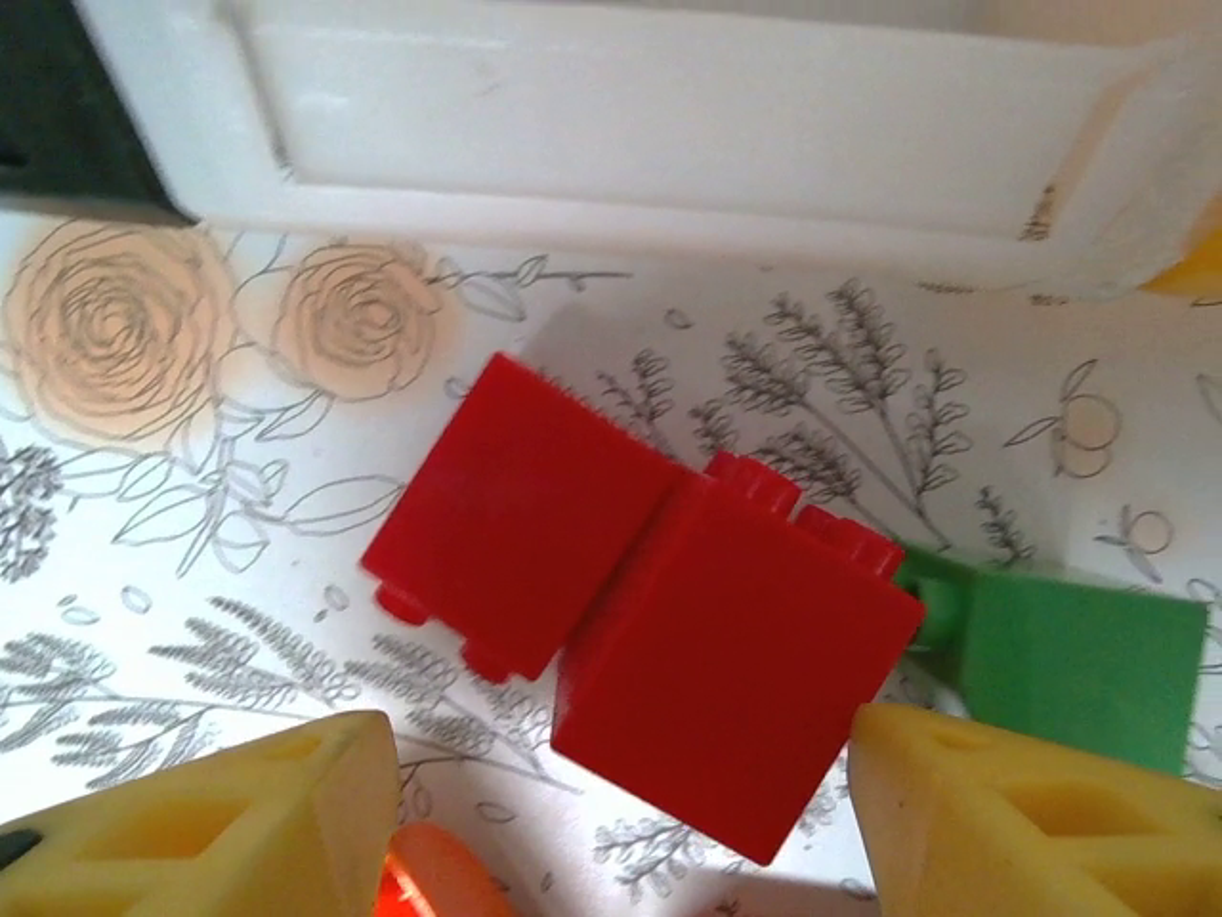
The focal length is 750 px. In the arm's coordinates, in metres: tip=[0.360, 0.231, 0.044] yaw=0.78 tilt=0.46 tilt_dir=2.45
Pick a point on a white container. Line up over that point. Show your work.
White container: pixel (884, 134)
Where the gripper would land: (626, 742)
Offset right in the image ≈ 0.030 m
Offset up in the image ≈ 0.070 m
Image right, in the arm's axes = (cos(yaw), sin(yaw)) = (cos(0.78), sin(0.78)) = (0.711, 0.703)
Image up, in the arm's axes = (-sin(yaw), cos(yaw)) = (-0.703, 0.711)
Move = offset right × image right + offset up × image up = 0.030 × (0.711, 0.703) + 0.070 × (-0.703, 0.711) = (-0.028, 0.071) m
New position = tip + move = (0.360, 0.231) + (-0.028, 0.071) = (0.332, 0.302) m
Distance to move = √((-0.028)² + 0.071²) = 0.076 m
Lined up before the move (within 0.02 m)? 0.076 ≥ 0.02, so no
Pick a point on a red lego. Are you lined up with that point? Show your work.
Red lego: pixel (718, 669)
Where the gripper would land: (626, 742)
Offset right in the image ≈ 0.011 m
Offset up in the image ≈ 0.010 m
Image right, in the arm's axes = (cos(yaw), sin(yaw)) = (cos(0.78), sin(0.78)) = (0.711, 0.703)
Image up, in the arm's axes = (-sin(yaw), cos(yaw)) = (-0.703, 0.711)
Move = offset right × image right + offset up × image up = 0.011 × (0.711, 0.703) + 0.010 × (-0.703, 0.711) = (0.001, 0.015) m
New position = tip + move = (0.360, 0.231) + (0.001, 0.015) = (0.361, 0.246) m
Distance to move = √(0.001² + 0.015²) = 0.015 m
Lined up (within 0.02 m)? 0.015 < 0.02, so yes
